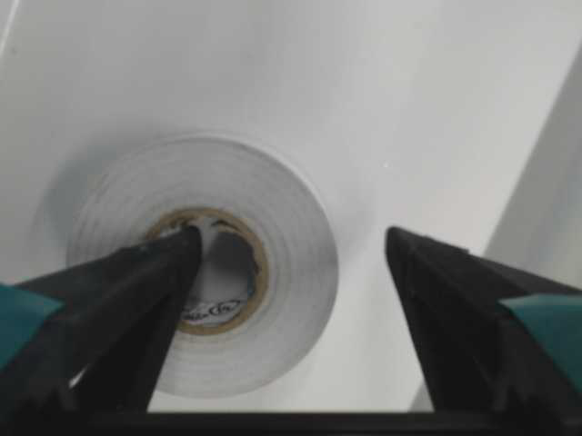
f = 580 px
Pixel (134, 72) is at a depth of seven inches.
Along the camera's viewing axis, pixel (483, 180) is seven inches out.
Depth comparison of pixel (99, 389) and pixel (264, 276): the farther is pixel (264, 276).
